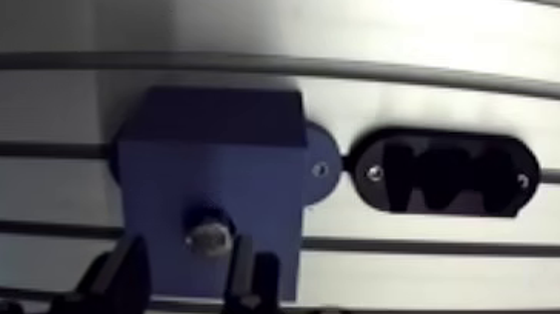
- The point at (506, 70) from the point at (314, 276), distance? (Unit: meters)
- Around 0.158 m.
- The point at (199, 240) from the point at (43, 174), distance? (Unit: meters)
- Around 0.124 m.
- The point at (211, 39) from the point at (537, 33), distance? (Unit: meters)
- Around 0.163 m.
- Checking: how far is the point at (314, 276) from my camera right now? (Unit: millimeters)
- Around 335 mm.
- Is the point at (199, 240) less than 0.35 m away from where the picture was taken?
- Yep.
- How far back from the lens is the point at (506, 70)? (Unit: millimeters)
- Around 284 mm.
